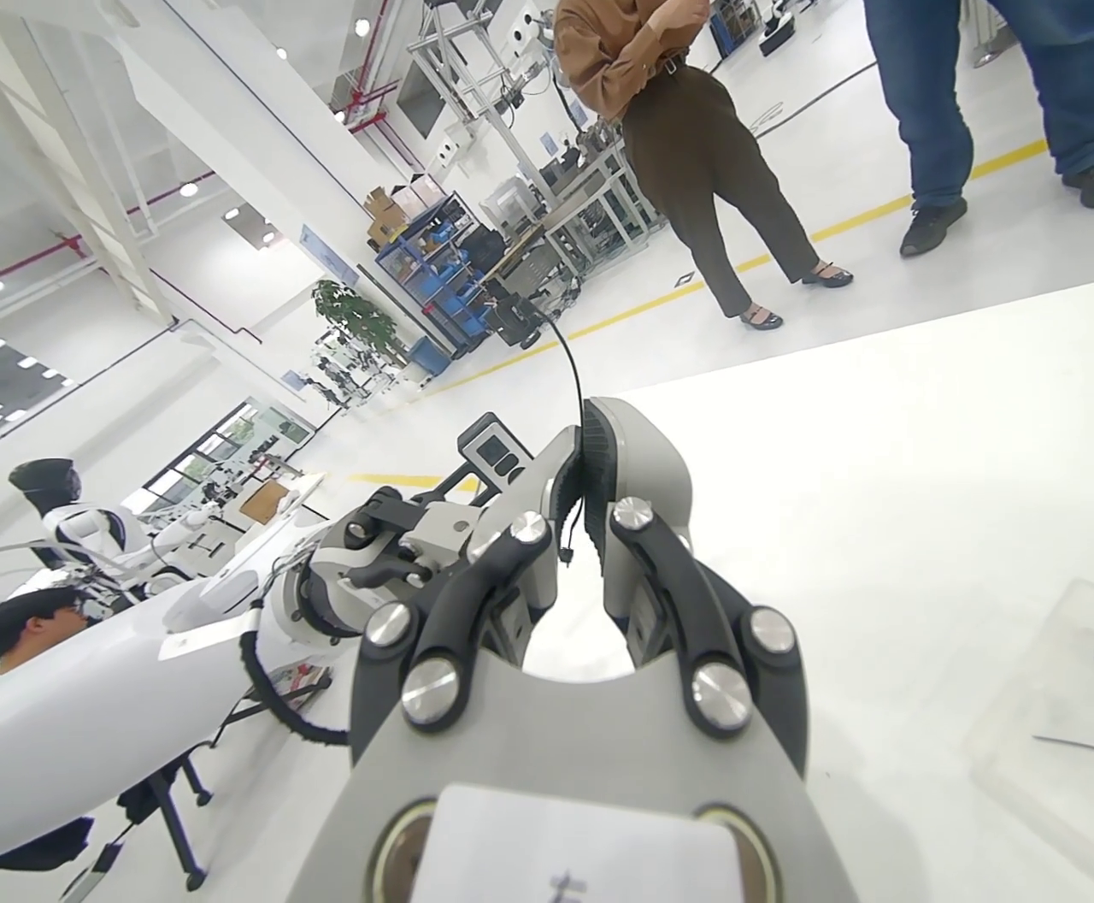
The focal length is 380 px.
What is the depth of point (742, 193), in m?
1.390
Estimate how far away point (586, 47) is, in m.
1.131
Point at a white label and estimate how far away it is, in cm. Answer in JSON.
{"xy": [496, 845], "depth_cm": 4.2}
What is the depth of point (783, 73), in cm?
391.4
